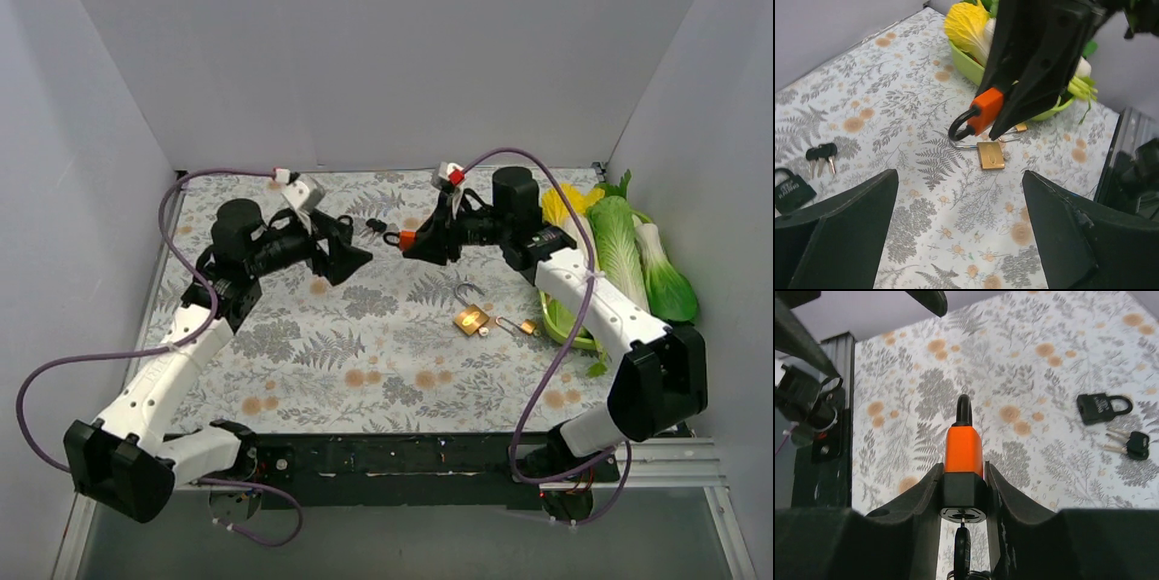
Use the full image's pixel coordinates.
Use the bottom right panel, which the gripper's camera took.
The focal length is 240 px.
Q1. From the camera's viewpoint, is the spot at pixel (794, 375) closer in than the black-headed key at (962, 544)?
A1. No

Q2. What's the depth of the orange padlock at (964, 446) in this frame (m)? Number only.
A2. 0.114

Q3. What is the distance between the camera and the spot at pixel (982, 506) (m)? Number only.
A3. 0.110

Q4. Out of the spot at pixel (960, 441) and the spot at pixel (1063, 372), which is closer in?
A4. spot at pixel (960, 441)

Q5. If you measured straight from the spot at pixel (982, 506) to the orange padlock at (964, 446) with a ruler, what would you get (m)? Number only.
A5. 0.029

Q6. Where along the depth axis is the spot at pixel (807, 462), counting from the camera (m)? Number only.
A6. 0.506

